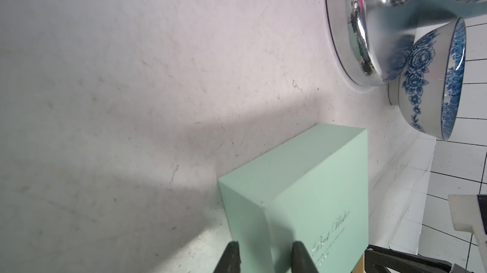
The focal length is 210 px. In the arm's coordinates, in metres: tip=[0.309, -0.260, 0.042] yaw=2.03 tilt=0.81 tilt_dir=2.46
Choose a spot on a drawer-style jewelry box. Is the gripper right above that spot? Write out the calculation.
Drawer-style jewelry box: at (316, 191)
Going straight down, the gripper lands at: (254, 248)
Offset right in the image ~ 0.027 m
Offset up in the image ~ 0.022 m
Image right, in the arm's axes = (cos(yaw), sin(yaw)) = (cos(2.03), sin(2.03)) = (-0.443, 0.896)
Image up, in the arm's axes = (-sin(yaw), cos(yaw)) = (-0.896, -0.443)
Move = offset right * image right + offset up * image up = 0.027 * (-0.443, 0.896) + 0.022 * (-0.896, -0.443) = (-0.032, 0.014) m
Target = tip + move = (0.309, -0.260) + (-0.032, 0.014) = (0.277, -0.246) m
Length of the move = sqrt((-0.032)**2 + 0.014**2) = 0.035 m
Lined up (within 0.02 m)? 0.035 >= 0.02, so no
